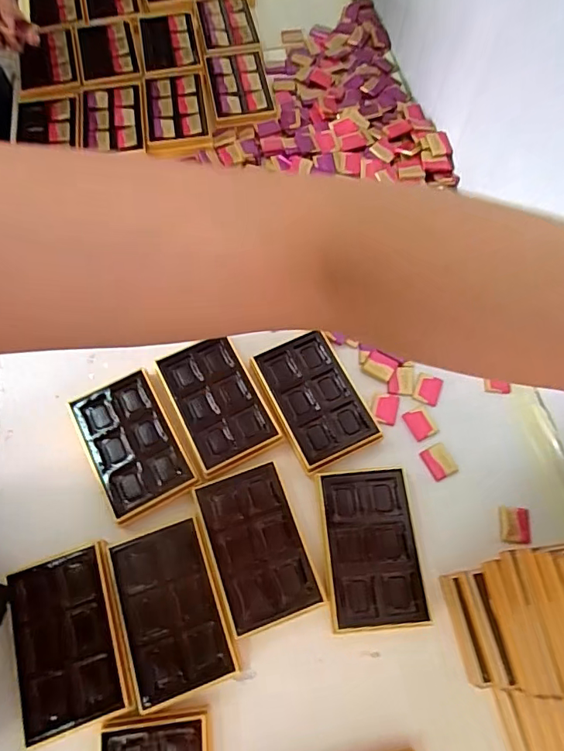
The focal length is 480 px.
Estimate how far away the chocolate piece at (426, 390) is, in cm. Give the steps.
Edge pixels: (435, 376), (426, 405)
Actual span ≈ 3.9 cm
Apparent span = √((435 − 426)² + (405 − 376)²) = 30 px
Distance from the camera = focal length × actual span ÷ apparent span = 480 × 3.9 ÷ 30 = 62.4 cm
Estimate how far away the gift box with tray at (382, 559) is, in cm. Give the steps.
Edge pixels: (366, 471), (383, 628)
Actual span ≈ 17.5 cm
Apparent span = √((383 − 366)² + (628 − 471)²) = 158 px
Distance from the camera = focal length × actual span ÷ apparent span = 480 × 17.5 ÷ 158 = 53.2 cm
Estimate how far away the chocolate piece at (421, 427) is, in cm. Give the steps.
Edge pixels: (410, 410), (427, 439)
Actual span ≈ 4.1 cm
Apparent span = √((427 − 410)² + (439 − 410)²) = 34 px
Distance from the camera = focal length × actual span ÷ apparent span = 480 × 4.1 ÷ 34 = 57.9 cm
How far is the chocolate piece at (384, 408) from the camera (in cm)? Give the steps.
Edge pixels: (386, 393), (386, 425)
Actual span ≈ 4.1 cm
Apparent span = 425 − 393 = 32 px
Distance from the camera = focal length × actual span ÷ apparent span = 480 × 4.1 ÷ 32 = 61.5 cm
